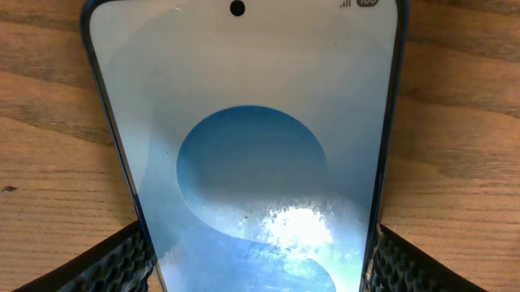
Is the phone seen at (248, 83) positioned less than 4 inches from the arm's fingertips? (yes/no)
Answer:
Yes
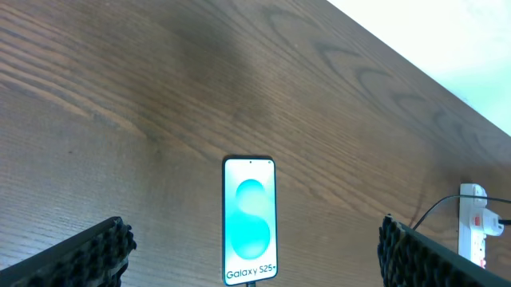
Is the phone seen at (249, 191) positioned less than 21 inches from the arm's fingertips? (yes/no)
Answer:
Yes
